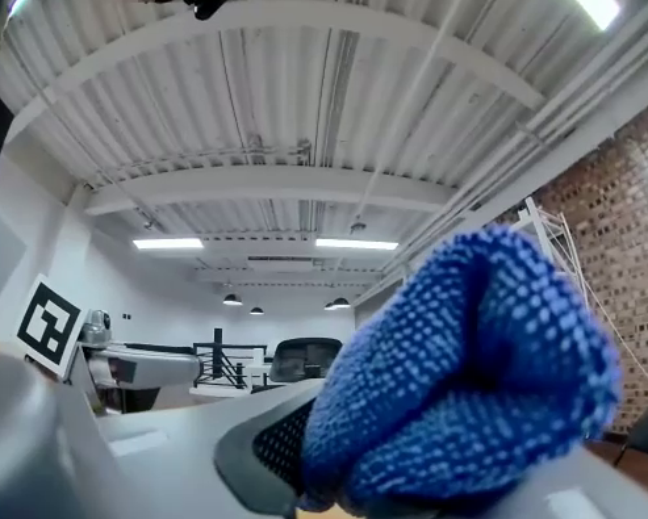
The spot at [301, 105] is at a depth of 1.53 m.
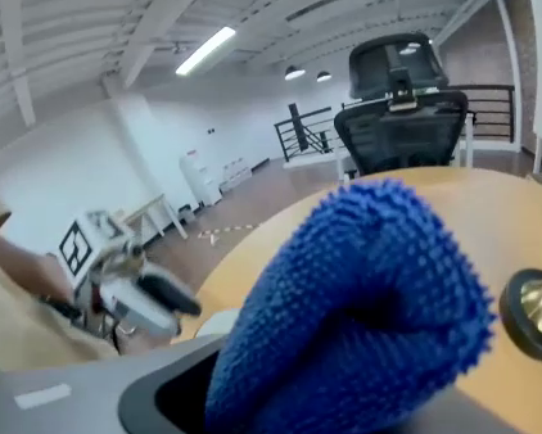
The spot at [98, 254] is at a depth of 0.15 m.
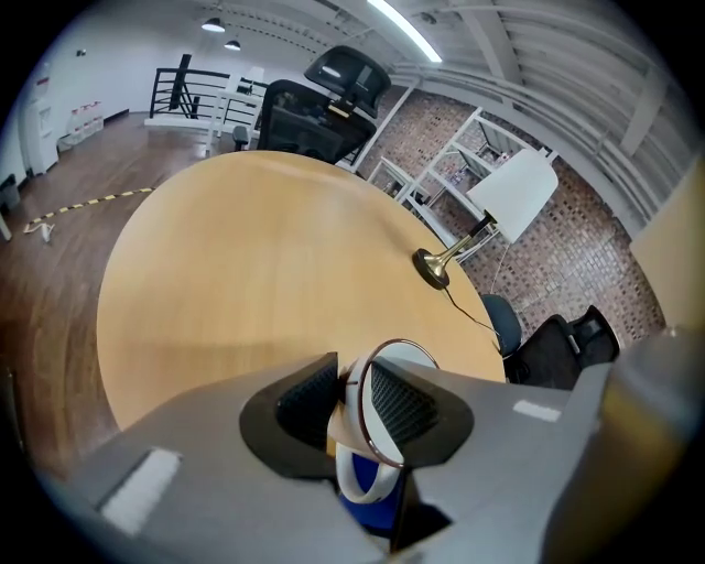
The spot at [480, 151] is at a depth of 1.60 m.
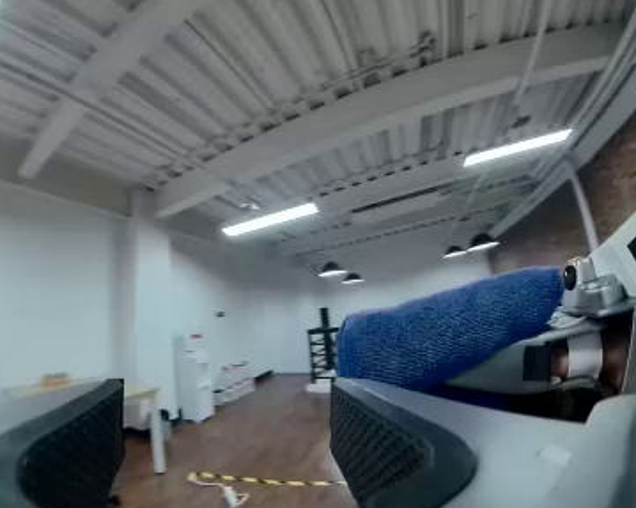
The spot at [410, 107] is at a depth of 2.05 m.
